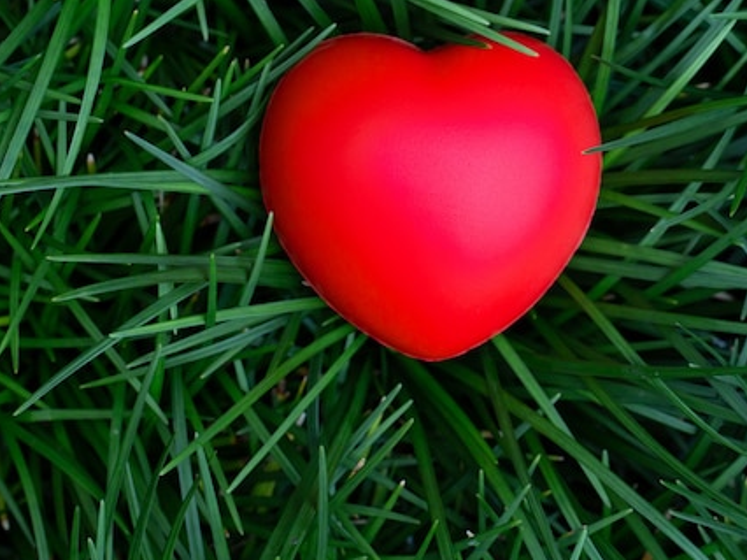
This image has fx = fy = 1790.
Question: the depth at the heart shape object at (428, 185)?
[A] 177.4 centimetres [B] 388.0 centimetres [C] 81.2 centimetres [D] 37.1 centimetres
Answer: D

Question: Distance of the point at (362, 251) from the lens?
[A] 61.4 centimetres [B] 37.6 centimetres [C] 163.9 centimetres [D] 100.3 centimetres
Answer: B

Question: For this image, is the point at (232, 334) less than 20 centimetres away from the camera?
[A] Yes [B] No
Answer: B

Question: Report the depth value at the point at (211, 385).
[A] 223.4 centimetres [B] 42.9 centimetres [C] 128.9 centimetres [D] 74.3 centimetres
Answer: B

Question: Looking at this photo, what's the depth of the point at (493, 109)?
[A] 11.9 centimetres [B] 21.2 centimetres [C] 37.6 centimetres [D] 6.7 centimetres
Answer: C

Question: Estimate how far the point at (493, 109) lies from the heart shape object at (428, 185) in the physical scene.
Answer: 2.1 centimetres

